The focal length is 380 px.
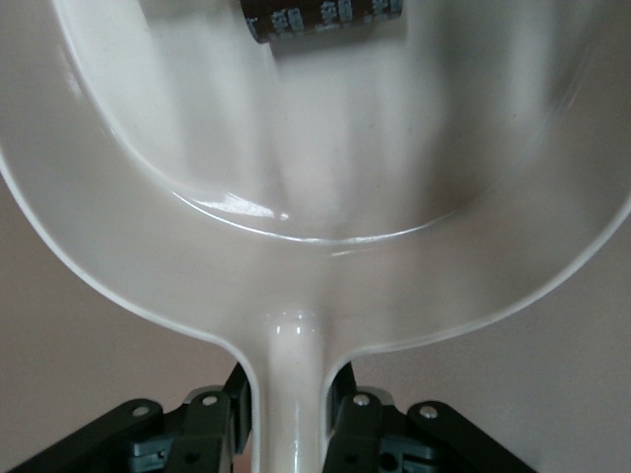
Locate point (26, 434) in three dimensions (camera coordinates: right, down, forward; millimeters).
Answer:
(-219, 145, 285)

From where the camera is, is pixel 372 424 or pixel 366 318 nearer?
pixel 372 424

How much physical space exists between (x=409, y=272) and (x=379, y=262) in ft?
0.048

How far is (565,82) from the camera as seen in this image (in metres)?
0.139

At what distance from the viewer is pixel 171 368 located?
242 mm

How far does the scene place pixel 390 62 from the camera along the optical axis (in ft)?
0.476

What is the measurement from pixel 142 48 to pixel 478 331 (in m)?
0.212

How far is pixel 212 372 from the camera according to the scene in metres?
0.242

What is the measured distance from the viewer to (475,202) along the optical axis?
161mm

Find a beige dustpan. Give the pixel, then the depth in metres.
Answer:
(315, 178), 0.166 metres

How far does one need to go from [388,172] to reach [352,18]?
0.199 ft

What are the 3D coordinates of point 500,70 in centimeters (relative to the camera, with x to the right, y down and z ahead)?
(6.9, -6.5, 14.4)

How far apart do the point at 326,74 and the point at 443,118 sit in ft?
0.163

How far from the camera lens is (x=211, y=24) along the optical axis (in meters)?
0.143

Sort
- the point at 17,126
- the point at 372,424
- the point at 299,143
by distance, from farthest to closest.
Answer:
the point at 299,143 > the point at 17,126 > the point at 372,424

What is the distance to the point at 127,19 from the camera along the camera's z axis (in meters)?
0.142

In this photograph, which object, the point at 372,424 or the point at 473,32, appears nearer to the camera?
the point at 372,424

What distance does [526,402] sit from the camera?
0.235m
